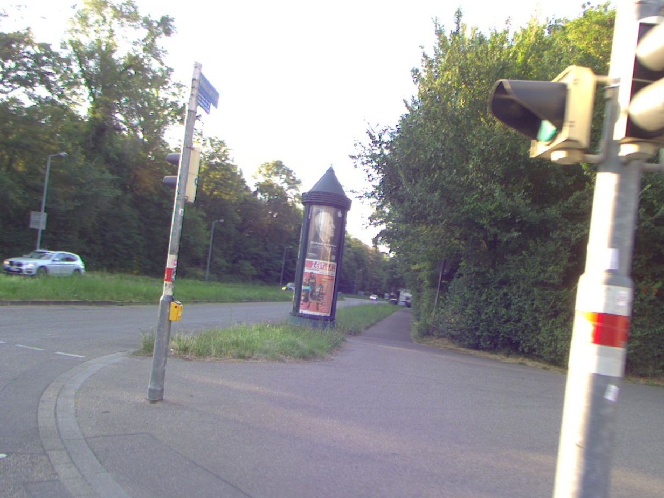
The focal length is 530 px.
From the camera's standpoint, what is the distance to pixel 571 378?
12415 millimetres

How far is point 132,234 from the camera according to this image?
49568 millimetres

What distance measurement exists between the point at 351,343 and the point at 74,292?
32.5 ft

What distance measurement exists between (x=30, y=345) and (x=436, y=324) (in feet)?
44.7

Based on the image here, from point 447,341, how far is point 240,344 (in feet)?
31.9

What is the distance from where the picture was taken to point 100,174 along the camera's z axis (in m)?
40.0

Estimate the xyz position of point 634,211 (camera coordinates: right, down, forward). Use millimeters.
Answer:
(7003, -835, 12358)

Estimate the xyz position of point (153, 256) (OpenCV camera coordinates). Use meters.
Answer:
(-18.49, 0.74, 55.18)

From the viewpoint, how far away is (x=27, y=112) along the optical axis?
3574 cm

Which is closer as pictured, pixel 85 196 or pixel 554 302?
pixel 554 302

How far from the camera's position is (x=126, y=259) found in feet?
164

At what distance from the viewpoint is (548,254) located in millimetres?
14127

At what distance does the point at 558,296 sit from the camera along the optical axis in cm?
1391

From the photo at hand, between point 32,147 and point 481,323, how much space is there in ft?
105

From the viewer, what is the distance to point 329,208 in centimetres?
1724

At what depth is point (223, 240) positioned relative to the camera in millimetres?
79335

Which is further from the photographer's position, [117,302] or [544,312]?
[117,302]

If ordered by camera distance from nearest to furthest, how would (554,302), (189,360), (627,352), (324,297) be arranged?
(627,352)
(189,360)
(554,302)
(324,297)

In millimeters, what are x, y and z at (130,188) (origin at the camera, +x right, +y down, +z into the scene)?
(-19816, -5655, 52954)

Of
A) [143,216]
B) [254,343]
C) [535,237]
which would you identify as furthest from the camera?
[143,216]

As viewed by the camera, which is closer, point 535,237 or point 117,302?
point 535,237

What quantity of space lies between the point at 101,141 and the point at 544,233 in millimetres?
36884

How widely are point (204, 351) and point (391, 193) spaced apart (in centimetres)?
999
